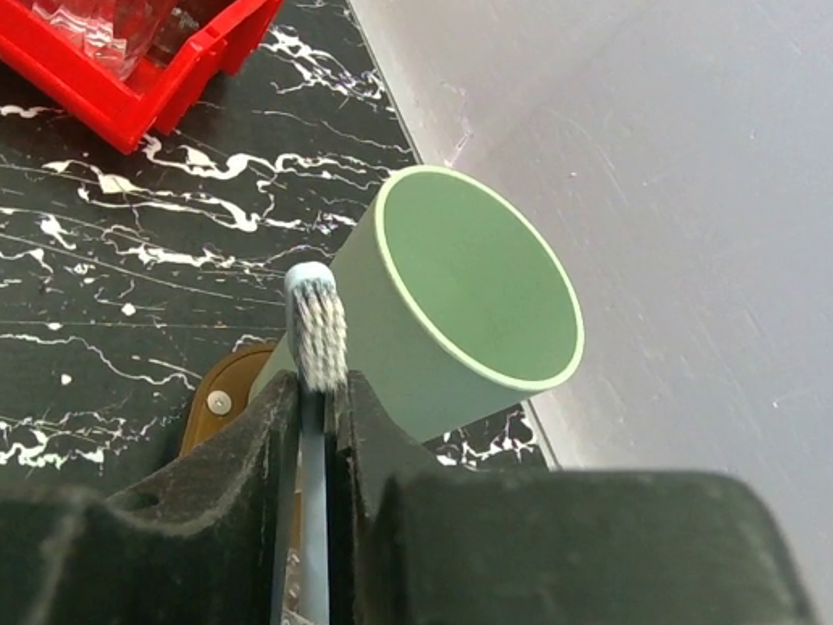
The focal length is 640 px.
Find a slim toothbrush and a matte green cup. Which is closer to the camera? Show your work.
Slim toothbrush: at (317, 325), depth ≈ 12.1 cm
Matte green cup: at (460, 301), depth ≈ 25.6 cm
Depths: 12.1 < 25.6
Closer: slim toothbrush
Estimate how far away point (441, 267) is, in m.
0.25
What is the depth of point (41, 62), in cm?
31.4
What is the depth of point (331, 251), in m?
0.41
